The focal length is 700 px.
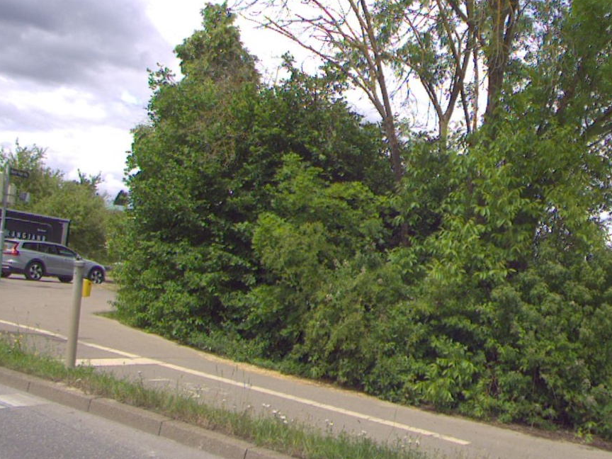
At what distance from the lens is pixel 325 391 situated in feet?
35.4

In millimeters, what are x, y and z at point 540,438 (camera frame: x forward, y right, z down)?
(9174, 3244, 2782)

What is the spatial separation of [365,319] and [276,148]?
4.52m

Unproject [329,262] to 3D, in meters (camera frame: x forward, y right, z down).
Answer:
(12.30, 0.44, 0.56)

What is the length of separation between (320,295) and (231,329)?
9.09 ft

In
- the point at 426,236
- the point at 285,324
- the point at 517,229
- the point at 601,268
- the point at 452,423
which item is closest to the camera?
the point at 452,423

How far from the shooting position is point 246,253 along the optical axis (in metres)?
14.6

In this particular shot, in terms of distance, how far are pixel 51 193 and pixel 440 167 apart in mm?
40323

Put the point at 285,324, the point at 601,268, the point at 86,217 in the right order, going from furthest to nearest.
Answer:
the point at 86,217, the point at 285,324, the point at 601,268

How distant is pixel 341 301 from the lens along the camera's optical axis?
451 inches

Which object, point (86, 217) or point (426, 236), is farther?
point (86, 217)

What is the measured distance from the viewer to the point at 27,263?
27.2 m

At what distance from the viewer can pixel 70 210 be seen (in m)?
48.8

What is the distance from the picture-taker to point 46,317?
51.0 feet

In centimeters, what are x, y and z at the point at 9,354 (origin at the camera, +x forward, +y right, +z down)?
(925, -369, 154)

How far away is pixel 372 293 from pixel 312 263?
46.3 inches

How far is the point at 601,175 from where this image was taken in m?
11.4

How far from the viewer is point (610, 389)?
9.90 m

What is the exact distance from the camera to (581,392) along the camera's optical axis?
10083mm

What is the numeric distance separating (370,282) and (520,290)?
99.1 inches

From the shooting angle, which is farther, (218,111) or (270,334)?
(218,111)

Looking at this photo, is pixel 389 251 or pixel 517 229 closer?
pixel 517 229

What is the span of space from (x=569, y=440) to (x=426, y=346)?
267 centimetres
